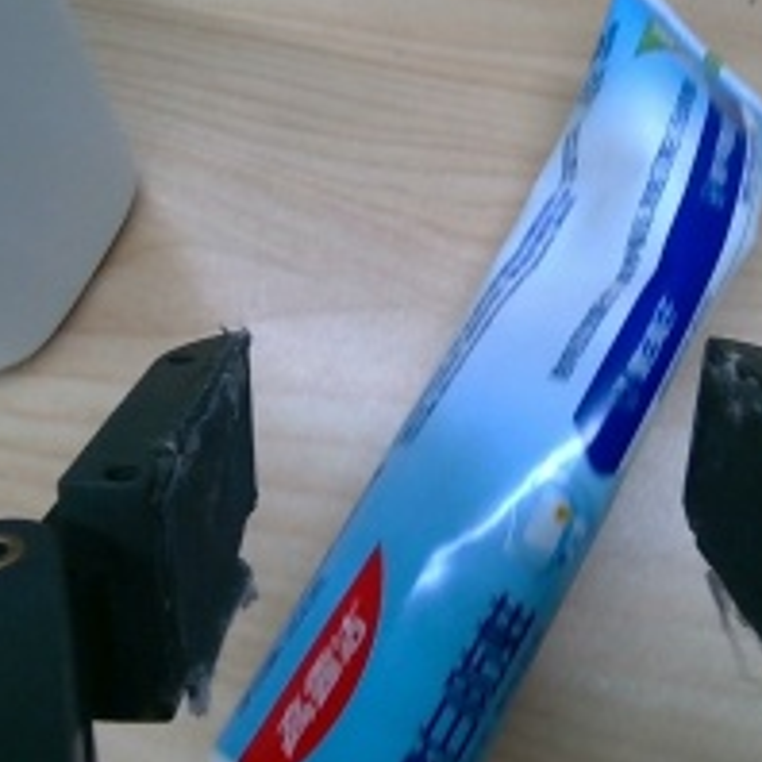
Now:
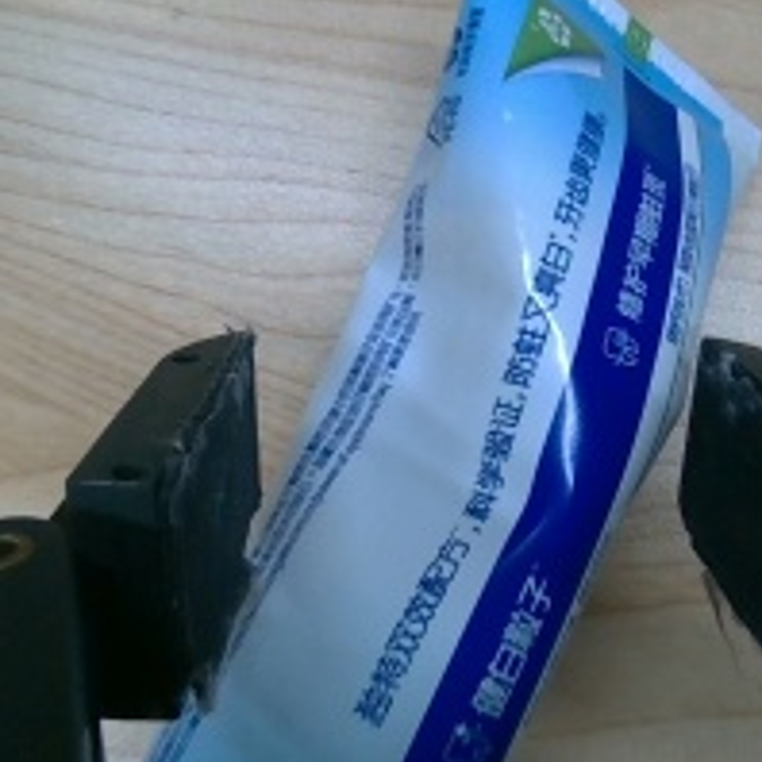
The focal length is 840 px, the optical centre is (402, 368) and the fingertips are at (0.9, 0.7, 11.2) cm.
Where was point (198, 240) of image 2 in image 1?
[408, 181]
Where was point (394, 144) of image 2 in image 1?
[542, 133]
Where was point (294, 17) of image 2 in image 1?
[476, 58]
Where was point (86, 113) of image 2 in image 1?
[334, 105]
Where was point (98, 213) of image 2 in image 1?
[341, 163]
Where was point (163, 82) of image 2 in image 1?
[386, 90]
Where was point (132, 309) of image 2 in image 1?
[363, 219]
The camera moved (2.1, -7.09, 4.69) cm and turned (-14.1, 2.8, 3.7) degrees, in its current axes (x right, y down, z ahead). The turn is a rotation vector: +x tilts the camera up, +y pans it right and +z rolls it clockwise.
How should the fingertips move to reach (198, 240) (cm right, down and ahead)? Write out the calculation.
Match in image 1: (408, 181)
Lens distortion: small
Corrected for the turn = (408, 181) rotated by (14.1, -2.8, -3.7) degrees = (345, -52)
Shift in y = -52 - 240 = -292 px
Pixels from centre = -52 - 368 = -420 px
Depth = (focal length × move down - pixels from centre × move ahead) / shift = (840 × (-7.09) - (-420) × 4.69) / (-292) = (-5955.6 - (-1969.8)) / (-292) = -3985.8 / (-292) = 13.7 cm
Right of the camera = (x - centre x) × depth / focal length = (198 - 402) × 13.7 / 840 = -3.3 cm
Down from the camera = (y - centre y) × depth / focal length = (240 - 368) × 13.7 / 840 = -2.1 cm
From the fingertips = (right, down, depth) - fingertips = (-3.3, -2.1, 13.7) - (0.9, 0.7, 11.2) = (-4.2, -2.8, 2.5) cm
Between the fingers? no
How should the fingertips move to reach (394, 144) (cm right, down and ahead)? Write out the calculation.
Match in image 1: (542, 133)
Lens distortion: small
Corrected for the turn = (542, 133) rotated by (14.1, -2.8, -3.7) degrees = (489, -117)
Shift in y = -117 - 144 = -261 px
Pixels from centre = -117 - 368 = -485 px
Depth = (focal length × move down - pixels from centre × move ahead) / shift = (840 × (-7.09) - (-485) × 4.69) / (-261) = (-5955.6 - (-2274.65)) / (-261) = -3680.95 / (-261) = 14.1 cm
Right of the camera = (x - centre x) × depth / focal length = (394 - 402) × 14.1 / 840 = -0.1 cm
Down from the camera = (y - centre y) × depth / focal length = (144 - 368) × 14.1 / 840 = -3.8 cm
From the fingertips = (right, down, depth) - fingertips = (-0.1, -3.8, 14.1) - (0.9, 0.7, 11.2) = (-1.0, -4.5, 2.9) cm
Between the fingers? no
